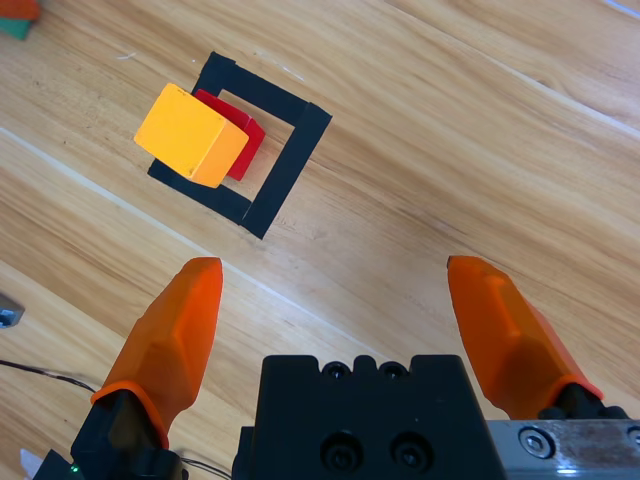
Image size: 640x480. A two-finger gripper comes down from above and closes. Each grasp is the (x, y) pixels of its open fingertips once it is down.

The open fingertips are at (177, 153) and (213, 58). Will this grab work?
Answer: No

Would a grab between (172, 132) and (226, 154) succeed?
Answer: No

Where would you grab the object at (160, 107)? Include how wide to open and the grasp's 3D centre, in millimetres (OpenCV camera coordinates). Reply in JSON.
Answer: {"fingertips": [[161, 195], [236, 88]], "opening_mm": 80, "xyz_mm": [-75, -65, 241]}

